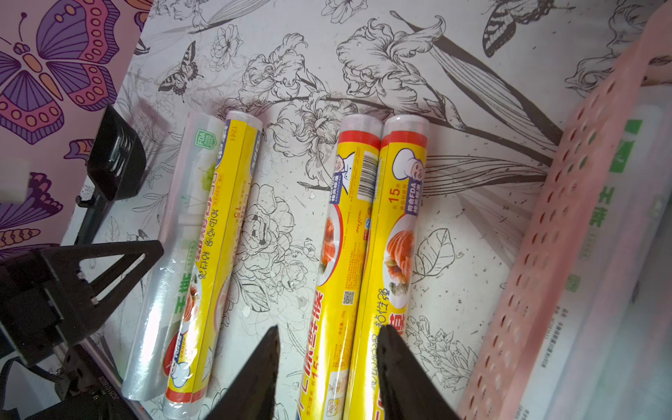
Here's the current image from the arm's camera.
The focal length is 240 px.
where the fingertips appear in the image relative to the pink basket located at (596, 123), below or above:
Below
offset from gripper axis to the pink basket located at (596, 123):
Right by 14.8 centimeters, then up by 6.8 centimeters
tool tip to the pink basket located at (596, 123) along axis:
7.6 centimeters
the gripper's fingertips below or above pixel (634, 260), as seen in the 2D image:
Below
